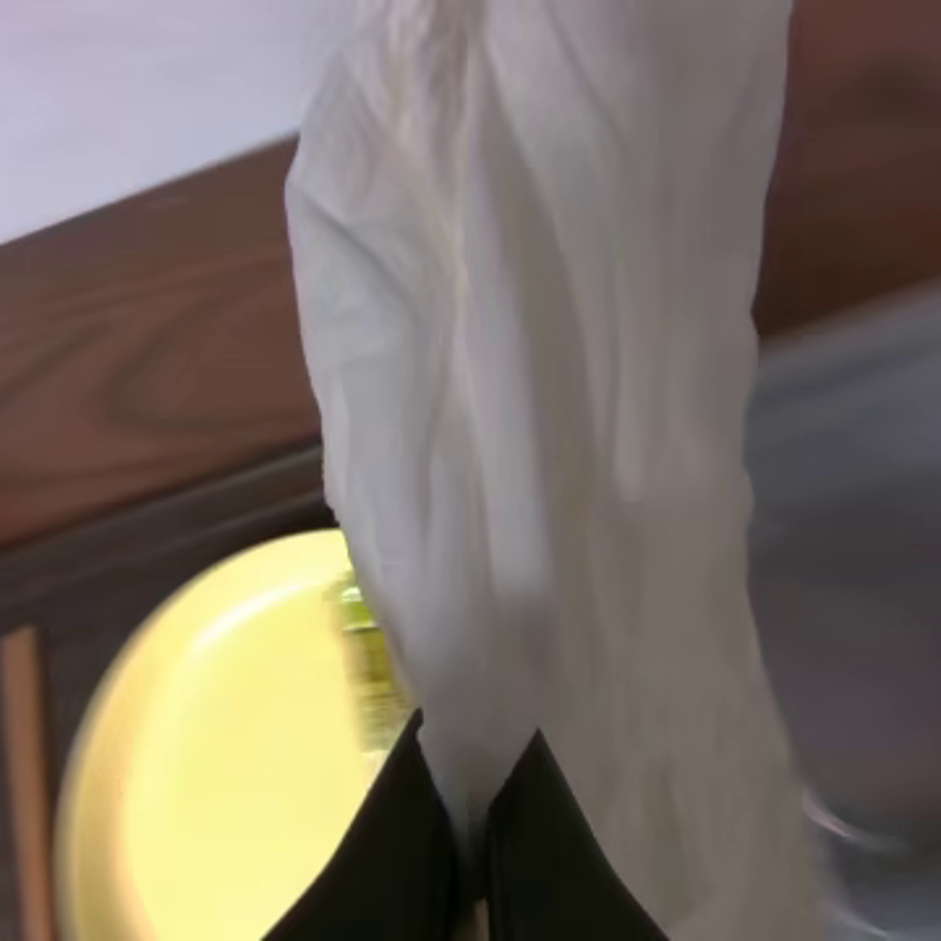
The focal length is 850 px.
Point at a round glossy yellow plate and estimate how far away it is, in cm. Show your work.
Location: (220, 772)
Endpoints: (79, 735), (362, 735)
Size in the image = 362 - 79 = 283 px
Real size ≈ 9.8 cm
Depth = focal length · real size / size in the image = 850 · 9.8 / 283 = 29.4 cm
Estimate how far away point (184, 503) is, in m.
0.33
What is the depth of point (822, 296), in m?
0.30
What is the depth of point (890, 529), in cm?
26.7
